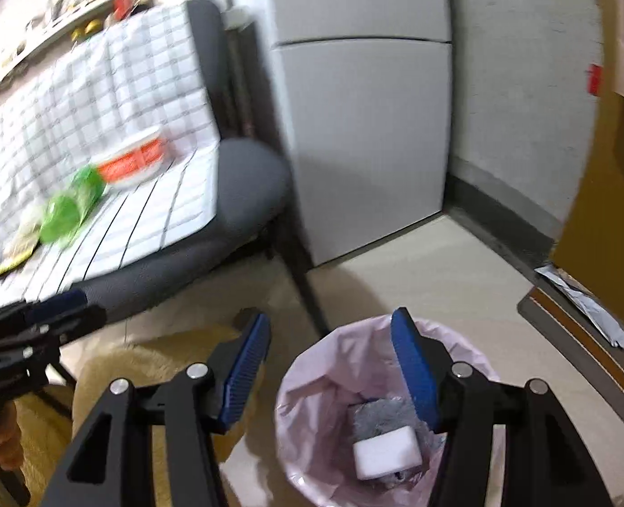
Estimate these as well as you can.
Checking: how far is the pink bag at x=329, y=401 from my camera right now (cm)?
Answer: 34.1
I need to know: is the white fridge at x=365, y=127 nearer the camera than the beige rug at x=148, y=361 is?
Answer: No
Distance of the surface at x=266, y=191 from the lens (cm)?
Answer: 25.7
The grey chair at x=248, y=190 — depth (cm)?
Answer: 25.7
